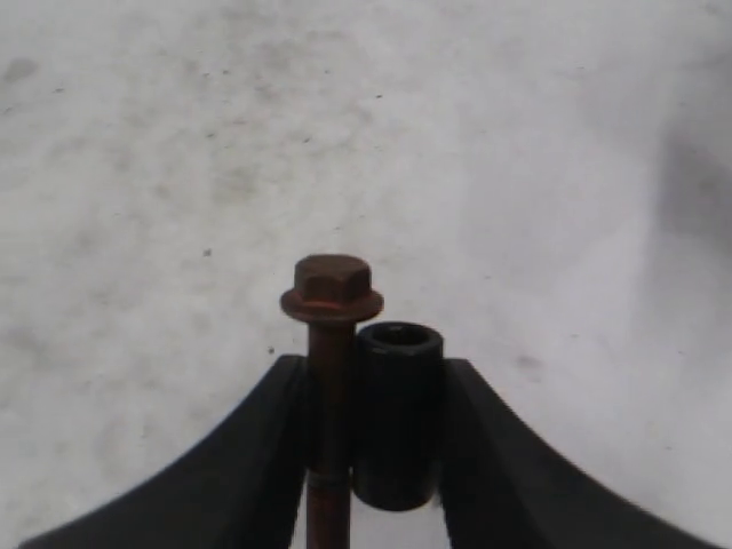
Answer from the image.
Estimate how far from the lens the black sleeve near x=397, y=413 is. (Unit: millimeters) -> Approximately 109 millimeters
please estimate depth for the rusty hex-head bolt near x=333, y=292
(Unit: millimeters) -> Approximately 108 millimeters
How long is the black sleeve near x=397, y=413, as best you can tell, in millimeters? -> Approximately 37 millimeters
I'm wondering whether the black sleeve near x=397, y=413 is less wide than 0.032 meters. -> Yes
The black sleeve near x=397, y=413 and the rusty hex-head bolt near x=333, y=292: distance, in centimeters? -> Approximately 2.6 centimeters
